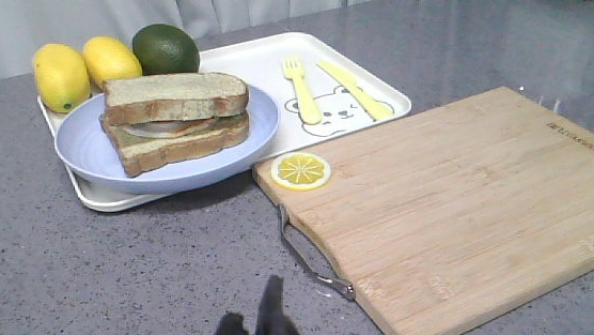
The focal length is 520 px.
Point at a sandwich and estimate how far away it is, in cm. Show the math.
Location: (161, 120)
Endpoints: (103, 130), (247, 114)
Apparent size = sqrt((247 - 103)^2 + (130 - 114)^2) = 145 px
Actual size ≈ 14.8 cm
Distance from the camera = focal length * actual size / apparent size = 520 * 14.8 / 145 = 53.1 cm
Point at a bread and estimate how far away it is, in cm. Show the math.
Location: (183, 96)
Endpoints: (106, 102), (248, 92)
Apparent size = sqrt((248 - 106)^2 + (102 - 92)^2) = 142 px
Actual size ≈ 13.4 cm
Distance from the camera = focal length * actual size / apparent size = 520 * 13.4 / 142 = 49.1 cm
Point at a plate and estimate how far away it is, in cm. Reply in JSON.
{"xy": [83, 147], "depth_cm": 54.2}
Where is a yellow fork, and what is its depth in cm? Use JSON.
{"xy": [293, 69], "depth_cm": 67.7}
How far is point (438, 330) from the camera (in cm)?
35.9
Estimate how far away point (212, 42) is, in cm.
77.5
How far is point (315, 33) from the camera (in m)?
0.790
